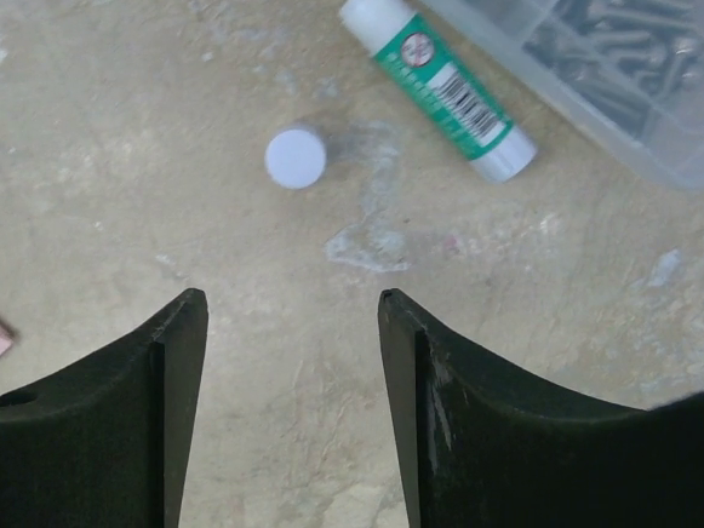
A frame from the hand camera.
Operator: Planning a pinch grasp on the cap at (297, 153): how wide is it? A rough figure will do.
Robot: 2 cm wide.
Operator: Taking depth into account, what's the distance between the green glue stick at (385, 24) and the cap at (297, 153)? A rough figure will do.
Robot: Straight line: 5 cm.
